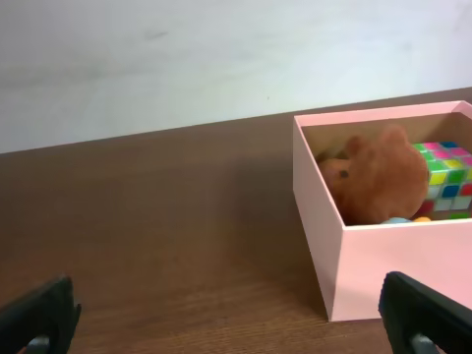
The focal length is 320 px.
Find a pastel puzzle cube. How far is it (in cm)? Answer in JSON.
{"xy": [457, 168], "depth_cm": 31.9}
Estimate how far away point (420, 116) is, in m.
0.35
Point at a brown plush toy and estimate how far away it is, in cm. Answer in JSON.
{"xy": [376, 181], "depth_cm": 29.5}
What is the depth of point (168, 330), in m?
0.26
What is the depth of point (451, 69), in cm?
62.0
